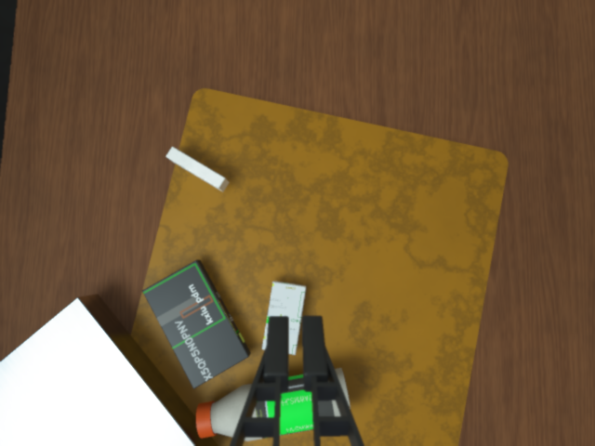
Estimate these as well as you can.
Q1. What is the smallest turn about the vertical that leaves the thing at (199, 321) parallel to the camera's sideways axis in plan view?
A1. 60 degrees

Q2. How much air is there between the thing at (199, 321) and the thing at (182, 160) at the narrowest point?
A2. 75mm

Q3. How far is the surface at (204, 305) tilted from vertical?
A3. 90 degrees

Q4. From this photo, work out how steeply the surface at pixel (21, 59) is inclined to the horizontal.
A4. 0 degrees

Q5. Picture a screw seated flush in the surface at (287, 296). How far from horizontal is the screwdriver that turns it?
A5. 90 degrees

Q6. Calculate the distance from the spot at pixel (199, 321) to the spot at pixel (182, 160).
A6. 162mm

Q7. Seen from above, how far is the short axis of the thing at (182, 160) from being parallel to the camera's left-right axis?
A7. 56 degrees

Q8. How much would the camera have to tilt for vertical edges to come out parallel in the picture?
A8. 85 degrees

